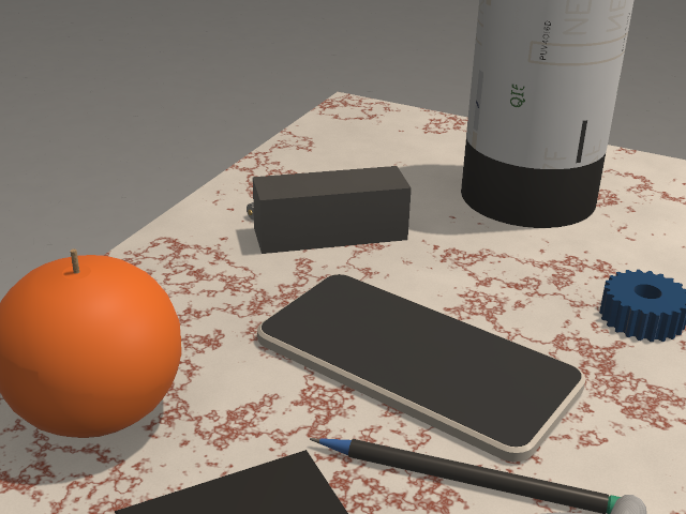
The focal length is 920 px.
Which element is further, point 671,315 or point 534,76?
point 534,76

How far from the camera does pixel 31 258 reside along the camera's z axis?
2144 mm

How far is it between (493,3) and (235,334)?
23.7 centimetres

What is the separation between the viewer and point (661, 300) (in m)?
0.471

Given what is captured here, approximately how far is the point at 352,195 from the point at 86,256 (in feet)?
0.598

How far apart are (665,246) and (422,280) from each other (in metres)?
0.154

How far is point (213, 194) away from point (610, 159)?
283 mm

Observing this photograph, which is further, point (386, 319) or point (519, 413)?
point (386, 319)

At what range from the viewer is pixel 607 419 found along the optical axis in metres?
0.416

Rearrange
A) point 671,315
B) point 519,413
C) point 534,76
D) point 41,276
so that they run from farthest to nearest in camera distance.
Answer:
point 534,76
point 671,315
point 519,413
point 41,276

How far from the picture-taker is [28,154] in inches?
103.70

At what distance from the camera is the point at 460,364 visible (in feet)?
1.428

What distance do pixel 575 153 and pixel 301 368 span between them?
22.0 centimetres

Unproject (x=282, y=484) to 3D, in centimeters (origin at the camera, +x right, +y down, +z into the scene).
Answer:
(-2.2, 8.3, 33.8)

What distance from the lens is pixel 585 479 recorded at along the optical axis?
38.3 centimetres

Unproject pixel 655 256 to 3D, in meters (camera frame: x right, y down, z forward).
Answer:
(0.184, 0.000, 0.543)

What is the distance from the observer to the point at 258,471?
0.343m

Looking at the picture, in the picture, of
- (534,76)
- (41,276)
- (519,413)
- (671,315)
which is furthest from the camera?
(534,76)

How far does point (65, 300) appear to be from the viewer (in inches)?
14.27

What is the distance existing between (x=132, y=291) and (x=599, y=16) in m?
0.299

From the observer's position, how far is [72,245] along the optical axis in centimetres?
219.9

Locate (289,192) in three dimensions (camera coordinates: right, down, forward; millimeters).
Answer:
(-30, -37, 527)

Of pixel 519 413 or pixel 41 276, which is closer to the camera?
pixel 41 276
